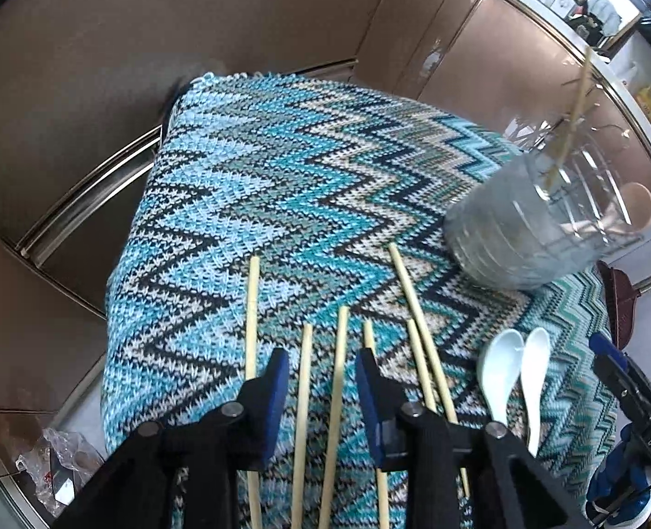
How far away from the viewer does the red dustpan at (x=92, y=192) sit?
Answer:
Can't see any red dustpan
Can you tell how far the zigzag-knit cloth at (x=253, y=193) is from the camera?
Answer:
~18.5 centimetres
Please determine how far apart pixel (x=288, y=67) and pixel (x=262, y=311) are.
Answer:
~34.3 centimetres
